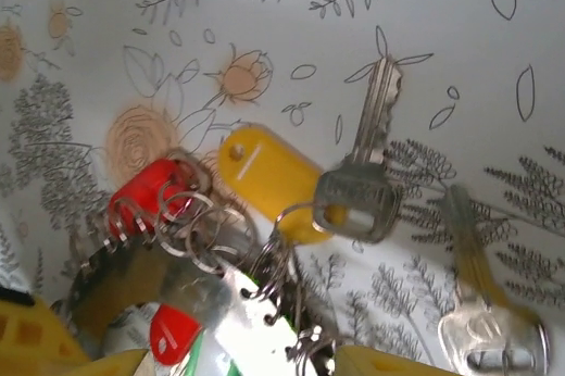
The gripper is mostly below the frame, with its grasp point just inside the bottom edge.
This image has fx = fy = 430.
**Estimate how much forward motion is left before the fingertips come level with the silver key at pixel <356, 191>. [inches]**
Still 1.9 inches.

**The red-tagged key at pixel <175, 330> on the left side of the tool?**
Yep.

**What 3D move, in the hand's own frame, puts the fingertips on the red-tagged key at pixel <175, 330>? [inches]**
Go 1.0 inches left, 1.5 inches down and 2.2 inches forward.

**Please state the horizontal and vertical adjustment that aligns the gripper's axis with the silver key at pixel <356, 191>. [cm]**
To line the gripper up with the silver key at pixel <356, 191> in its own frame, it should move 3.4 centimeters right and 2.1 centimeters up.

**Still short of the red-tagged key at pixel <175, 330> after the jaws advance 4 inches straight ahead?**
Nope.

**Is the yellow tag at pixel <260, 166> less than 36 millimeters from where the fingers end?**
Nope.

